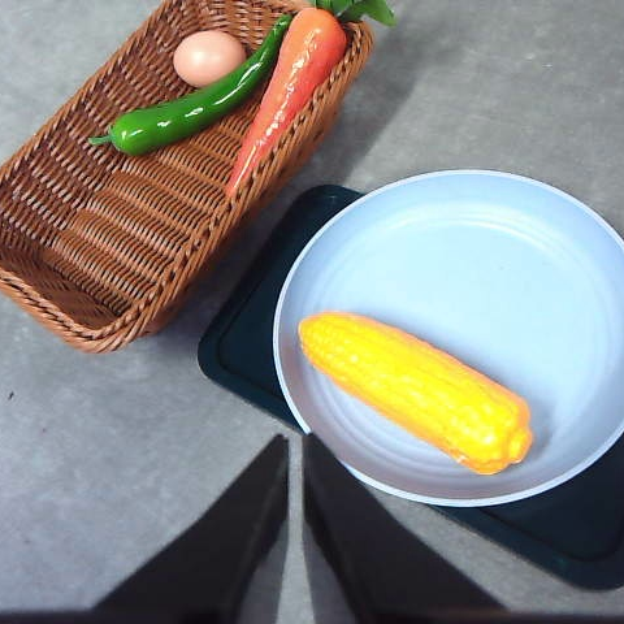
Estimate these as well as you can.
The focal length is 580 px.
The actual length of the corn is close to 0.133m.
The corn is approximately 0.043m in width.
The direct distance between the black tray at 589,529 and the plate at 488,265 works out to 0.151m.
